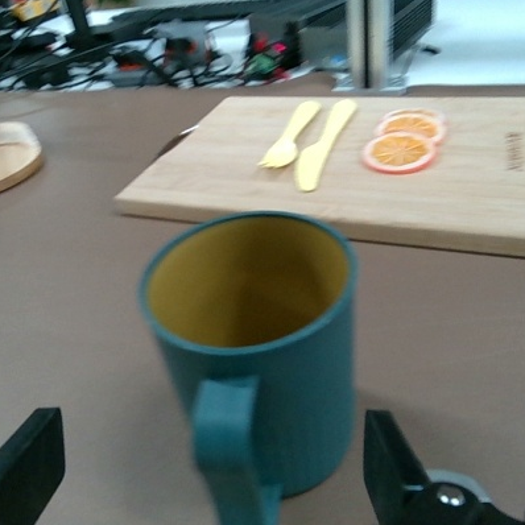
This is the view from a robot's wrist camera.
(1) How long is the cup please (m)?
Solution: About 0.118 meters
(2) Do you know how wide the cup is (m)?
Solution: About 0.066 meters
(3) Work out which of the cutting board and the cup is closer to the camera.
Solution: The cup
